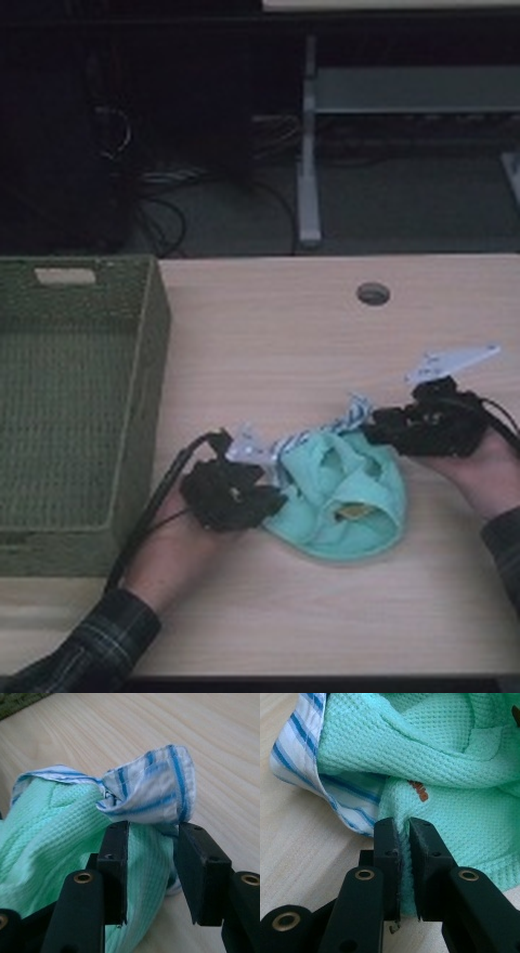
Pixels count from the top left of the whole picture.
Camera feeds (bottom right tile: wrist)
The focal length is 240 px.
Question: depth of the green fabric at <454, 762>
Answer: Approximately 9.6 cm

Question: Tell me the distance from the camera to the surface at <513, 797>.
Answer: Approximately 10.9 cm

Question: Need the closer of the surface at <338, 742> and the surface at <273, 731> to the camera.
Answer: The surface at <338, 742>

Question: What distance separates the green fabric at <454, 762> from the surface at <490, 786>?
Answer: Approximately 2.1 cm

Question: Along the viewing direction, how far away is the surface at <506, 840>?
Answer: Approximately 10.3 cm

Question: What's the camera depth reading for the surface at <425, 771>?
Answer: Approximately 9.5 cm

Question: Give me the direct distance from the surface at <273, 731> to the surface at <458, 806>.
Answer: Approximately 11.3 cm

